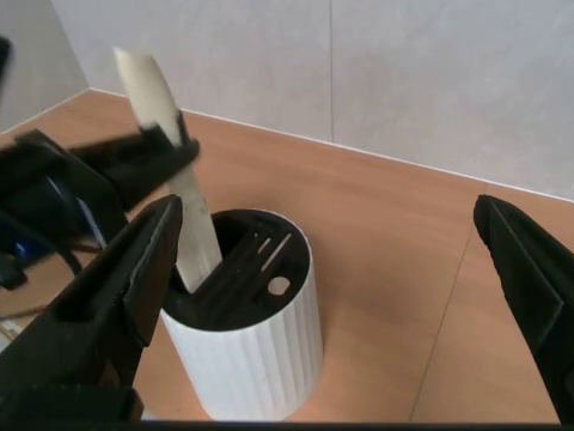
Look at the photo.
**Question:** Is the spot at [301, 61] more than 200 centimeters from where the picture was taken?
**Answer:** no

**Question:** What distance separates the spot at [323, 127] from the camera? No need to be exact.
**Answer:** about 81 centimeters

**Question:** Depth to the spot at [444, 334], please. No need to be exact.
**Answer:** about 52 centimeters

